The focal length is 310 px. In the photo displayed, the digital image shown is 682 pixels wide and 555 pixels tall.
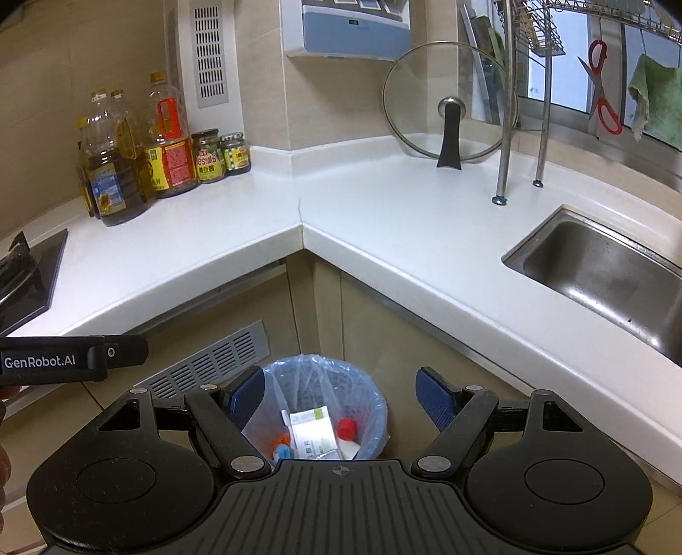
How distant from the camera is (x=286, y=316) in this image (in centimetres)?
52.0

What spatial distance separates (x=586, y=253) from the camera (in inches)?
19.95

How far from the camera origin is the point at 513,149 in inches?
26.04

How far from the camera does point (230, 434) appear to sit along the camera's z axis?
0.068 meters

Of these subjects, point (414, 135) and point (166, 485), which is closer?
point (166, 485)

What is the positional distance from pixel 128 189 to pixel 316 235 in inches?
16.43

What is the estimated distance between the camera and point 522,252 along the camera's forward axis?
1.220 feet

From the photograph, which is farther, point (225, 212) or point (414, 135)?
point (414, 135)

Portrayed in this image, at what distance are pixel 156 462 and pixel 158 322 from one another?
36.4 centimetres

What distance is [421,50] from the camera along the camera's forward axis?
66.9 centimetres

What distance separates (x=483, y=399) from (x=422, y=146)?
87.4 cm

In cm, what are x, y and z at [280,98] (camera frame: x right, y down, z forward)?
(-11.5, -39.6, 54.8)

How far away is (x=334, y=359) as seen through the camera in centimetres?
54.7

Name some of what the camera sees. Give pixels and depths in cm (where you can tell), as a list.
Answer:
- red cap (346, 428): 55.1 cm
- glass lid (447, 97)
- steel sink (597, 273): 49.8 cm
- dish rack leg (501, 170): 46.3 cm
- white L-shaped counter (383, 222): 42.5 cm

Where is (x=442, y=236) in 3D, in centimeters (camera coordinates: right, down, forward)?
(13.4, -7.5, 38.9)

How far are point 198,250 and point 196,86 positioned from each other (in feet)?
1.656

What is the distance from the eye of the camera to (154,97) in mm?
496

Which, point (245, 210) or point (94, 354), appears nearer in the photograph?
point (94, 354)
